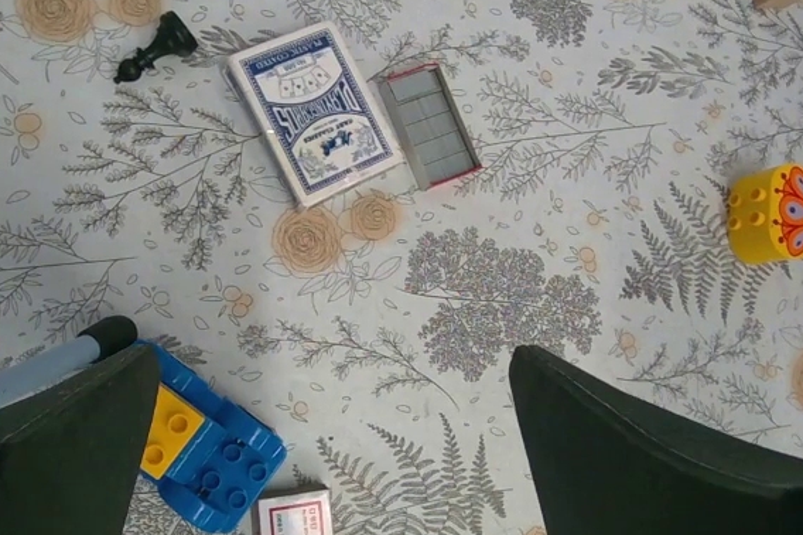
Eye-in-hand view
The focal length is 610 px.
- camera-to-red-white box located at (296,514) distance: 12.1 inches
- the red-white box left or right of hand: left
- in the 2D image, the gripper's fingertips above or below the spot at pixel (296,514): above
